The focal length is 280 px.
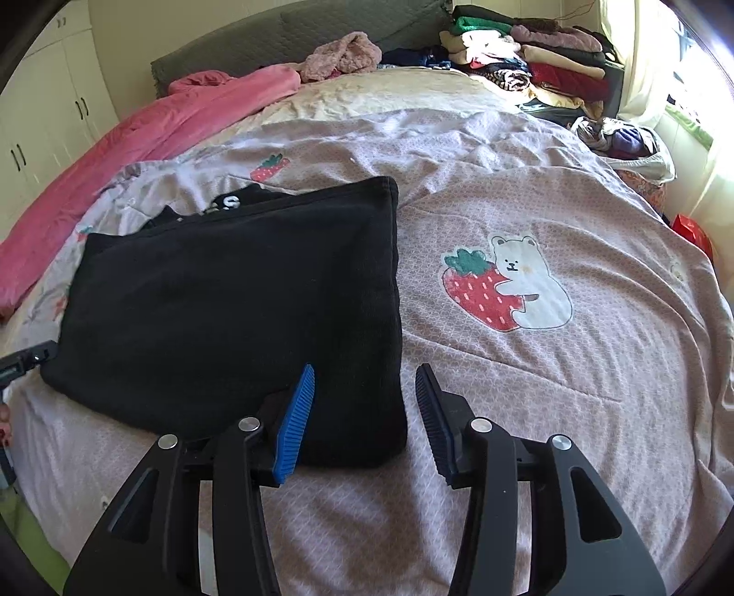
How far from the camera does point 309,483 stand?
0.354 feet

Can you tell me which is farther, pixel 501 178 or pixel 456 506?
pixel 501 178

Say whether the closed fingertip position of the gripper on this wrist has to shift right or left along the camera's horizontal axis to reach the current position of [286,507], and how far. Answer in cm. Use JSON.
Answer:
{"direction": "left", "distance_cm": 3.7}

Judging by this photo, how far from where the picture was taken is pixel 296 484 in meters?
0.107

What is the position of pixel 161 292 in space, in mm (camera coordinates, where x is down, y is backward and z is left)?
(-7, -181, 162)

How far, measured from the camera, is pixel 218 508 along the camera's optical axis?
4.3 cm

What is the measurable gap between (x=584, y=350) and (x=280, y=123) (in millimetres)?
545

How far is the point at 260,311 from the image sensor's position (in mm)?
157

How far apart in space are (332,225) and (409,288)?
7.4 centimetres

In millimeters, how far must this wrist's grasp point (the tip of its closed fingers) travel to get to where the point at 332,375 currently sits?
17

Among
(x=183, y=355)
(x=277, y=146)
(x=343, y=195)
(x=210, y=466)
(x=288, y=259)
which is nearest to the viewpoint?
(x=210, y=466)

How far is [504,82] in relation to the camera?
0.889 metres

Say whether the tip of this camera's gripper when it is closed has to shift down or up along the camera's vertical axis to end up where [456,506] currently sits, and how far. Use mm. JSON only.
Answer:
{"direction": "down", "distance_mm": 52}

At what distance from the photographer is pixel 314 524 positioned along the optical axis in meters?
0.095

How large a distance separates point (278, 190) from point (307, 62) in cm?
138.9

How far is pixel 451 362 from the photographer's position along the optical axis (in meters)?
0.140

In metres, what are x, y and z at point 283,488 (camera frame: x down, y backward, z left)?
(0.087, -0.106, 0.038)

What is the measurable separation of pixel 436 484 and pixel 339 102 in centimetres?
79.0

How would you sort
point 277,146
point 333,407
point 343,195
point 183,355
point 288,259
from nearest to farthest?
point 333,407 → point 183,355 → point 288,259 → point 343,195 → point 277,146

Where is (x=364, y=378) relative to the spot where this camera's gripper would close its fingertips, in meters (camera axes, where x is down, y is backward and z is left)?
(0.000, 0.000, 0.001)

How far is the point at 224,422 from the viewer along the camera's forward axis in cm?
12.0

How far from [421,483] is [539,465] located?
5.7 cm

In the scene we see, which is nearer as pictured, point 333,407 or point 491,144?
point 333,407

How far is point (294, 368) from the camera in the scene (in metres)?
0.136

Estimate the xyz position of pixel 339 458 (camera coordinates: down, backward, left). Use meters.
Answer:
(0.070, -0.111, 0.011)

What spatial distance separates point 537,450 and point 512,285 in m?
0.129

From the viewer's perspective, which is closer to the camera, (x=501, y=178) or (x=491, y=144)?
(x=501, y=178)
